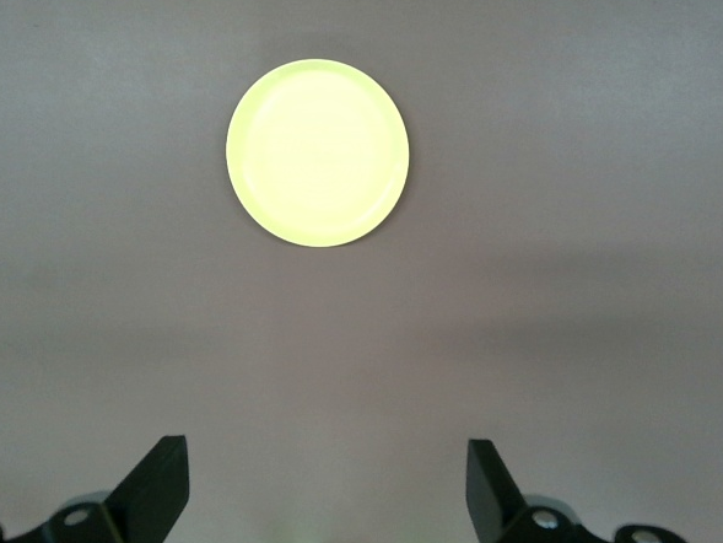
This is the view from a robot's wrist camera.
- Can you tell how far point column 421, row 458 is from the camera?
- 56.9 centimetres
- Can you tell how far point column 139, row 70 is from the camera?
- 48.4 centimetres
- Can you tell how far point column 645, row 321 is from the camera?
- 53.0 centimetres
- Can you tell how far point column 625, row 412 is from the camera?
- 55.1 centimetres
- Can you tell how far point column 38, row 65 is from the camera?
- 48.5 centimetres
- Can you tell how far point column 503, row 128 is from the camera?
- 49.1 centimetres
